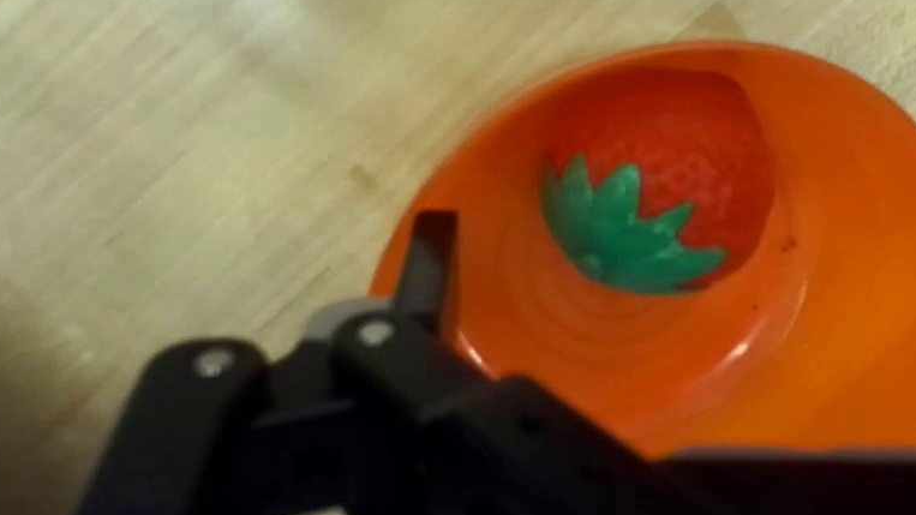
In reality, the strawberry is 5 centimeters wide.
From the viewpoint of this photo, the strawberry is 18 centimeters away.
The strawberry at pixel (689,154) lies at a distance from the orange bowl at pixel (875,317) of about 6 centimeters.
